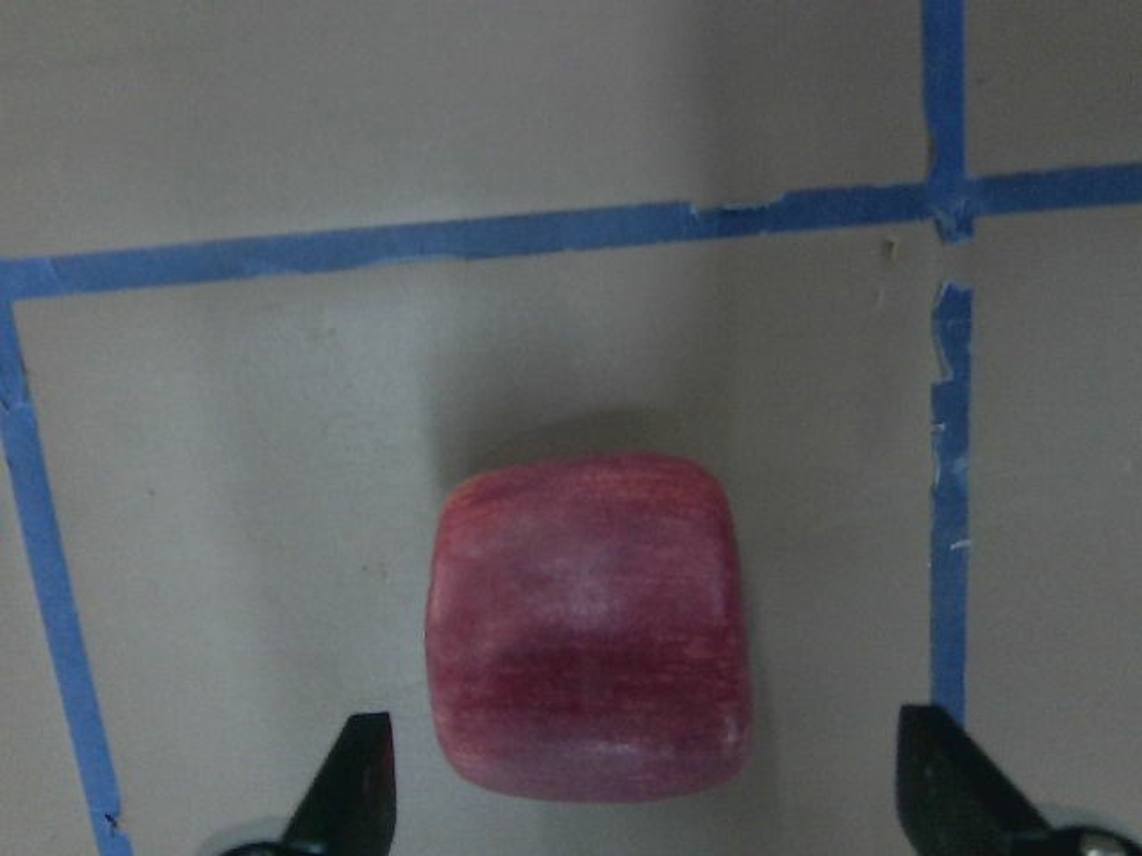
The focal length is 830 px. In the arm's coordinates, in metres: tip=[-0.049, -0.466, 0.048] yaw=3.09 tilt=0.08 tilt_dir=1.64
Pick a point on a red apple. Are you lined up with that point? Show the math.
Red apple: at (584, 628)
Spot straight below the gripper: (639, 724)
Gap right in the image ~ -0.010 m
Gap up in the image ~ 0.020 m
Image right, in the arm's axes = (cos(yaw), sin(yaw)) = (cos(3.09), sin(3.09)) = (-0.999, 0.052)
Image up, in the arm's axes = (-sin(yaw), cos(yaw)) = (-0.052, -0.999)
Move = gap right * image right + gap up * image up = -0.010 * (-0.999, 0.052) + 0.020 * (-0.052, -0.999) = (0.009, -0.021) m
Target = tip + move = (-0.049, -0.466) + (0.009, -0.021) = (-0.040, -0.487) m
Distance to move = sqrt(0.009**2 + (-0.021)**2) = 0.023 m
Lined up (within 0.02 m)? 0.023 >= 0.02, so no
